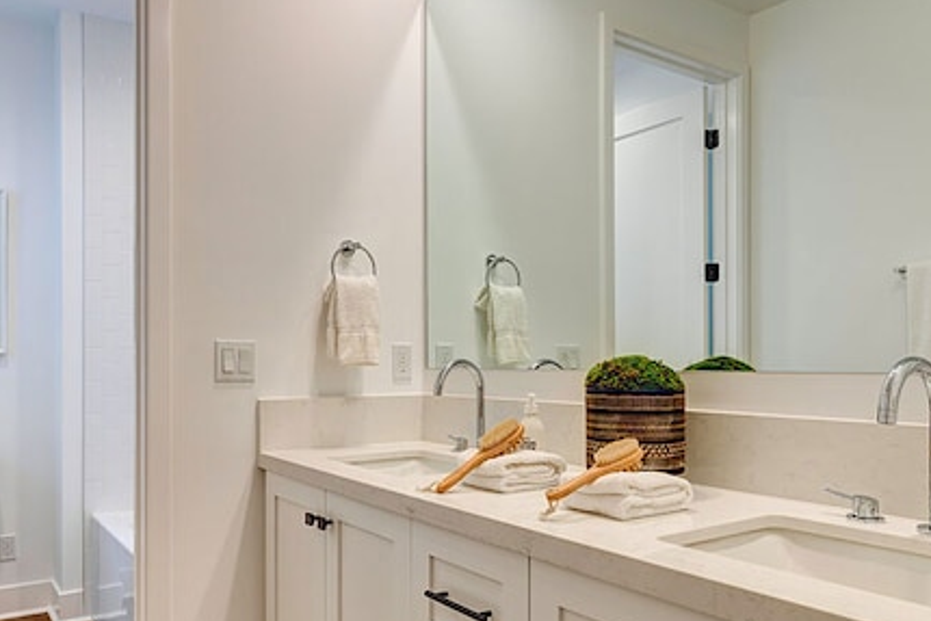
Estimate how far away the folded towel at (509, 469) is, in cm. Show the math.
Endpoints: (465, 478), (566, 468)
Real span ≈ 19.6 cm
Span in the image = √((566 − 465)² + (478 − 468)²) = 101 px
Focal length ≈ 760 px
Depth = focal length × real span ÷ span in the image = 760 × 19.6 ÷ 101 = 147.5 cm
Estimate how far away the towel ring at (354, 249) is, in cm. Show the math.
Endpoints: (329, 263), (377, 263)
Real span ≈ 13.4 cm
Span in the image = 377 − 329 = 48 px
Depth = focal length × real span ÷ span in the image = 760 × 13.4 ÷ 48 = 212.2 cm
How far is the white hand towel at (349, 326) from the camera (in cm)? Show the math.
Endpoints: (351, 274), (352, 366)
Real span ≈ 24.8 cm
Span in the image = √((352 − 351)² + (366 − 274)²) = 92 px
Depth = focal length × real span ÷ span in the image = 760 × 24.8 ÷ 92 = 204.9 cm
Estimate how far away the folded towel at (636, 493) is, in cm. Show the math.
Endpoints: (562, 503), (693, 491)
Real span ≈ 21.2 cm
Span in the image = √((693 − 562)² + (503 − 491)²) = 132 px
Depth = focal length × real span ÷ span in the image = 760 × 21.2 ÷ 132 = 122.1 cm
